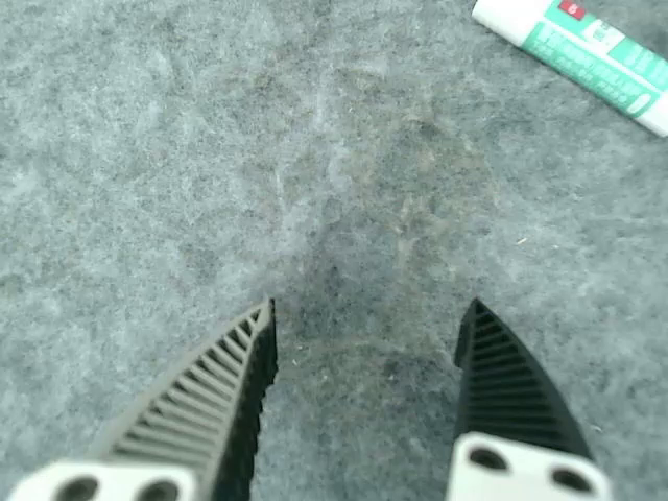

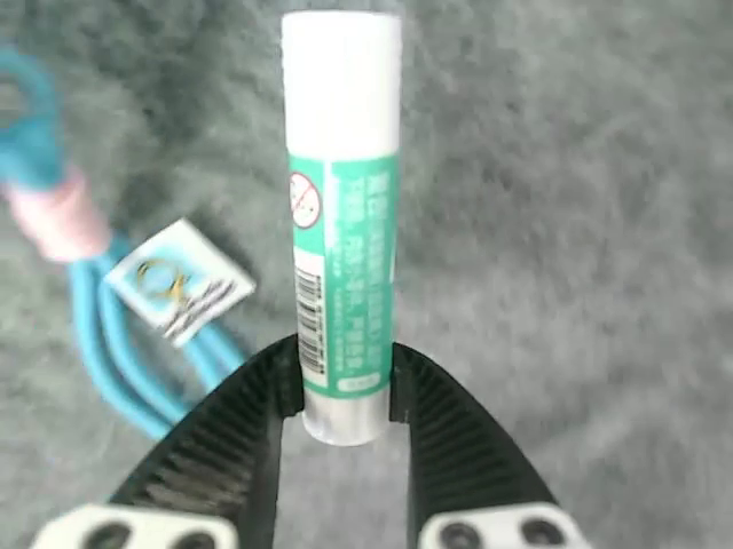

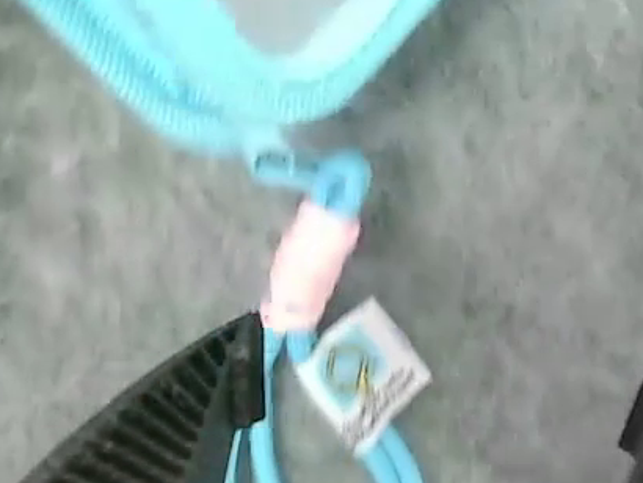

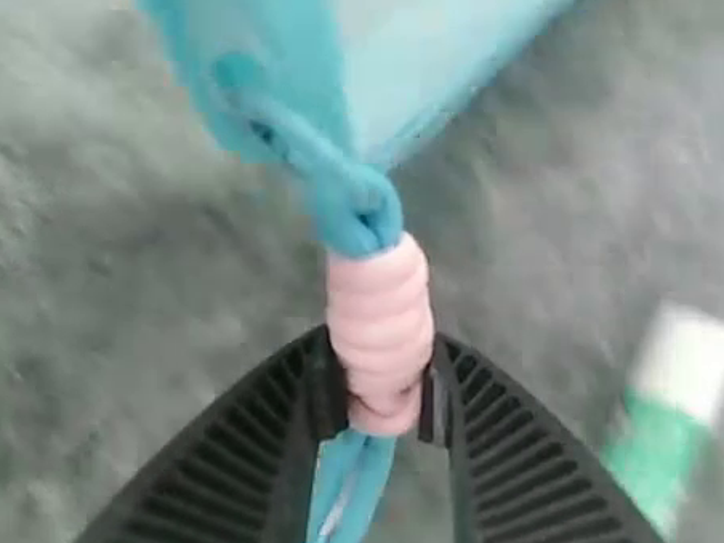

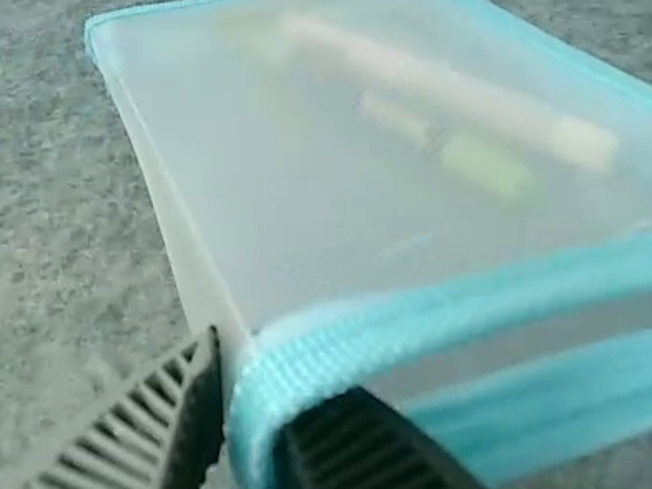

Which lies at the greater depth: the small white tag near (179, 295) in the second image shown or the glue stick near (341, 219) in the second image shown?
small white tag
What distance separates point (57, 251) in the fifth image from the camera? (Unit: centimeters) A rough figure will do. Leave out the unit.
23
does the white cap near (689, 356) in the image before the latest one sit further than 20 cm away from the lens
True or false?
False
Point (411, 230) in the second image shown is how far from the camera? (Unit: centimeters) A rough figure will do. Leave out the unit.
15
